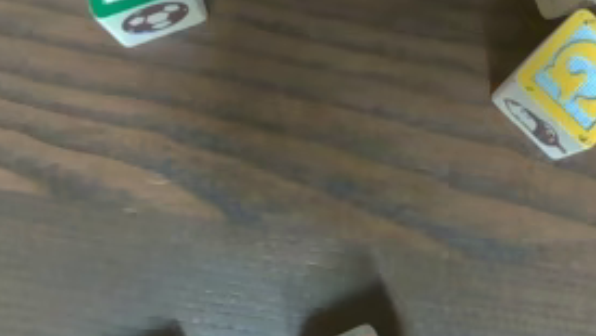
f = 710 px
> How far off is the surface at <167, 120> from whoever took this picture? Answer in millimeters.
235
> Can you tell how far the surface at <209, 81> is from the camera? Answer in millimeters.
236
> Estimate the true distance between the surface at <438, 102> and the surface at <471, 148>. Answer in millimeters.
18
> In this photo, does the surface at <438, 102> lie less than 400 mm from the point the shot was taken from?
yep
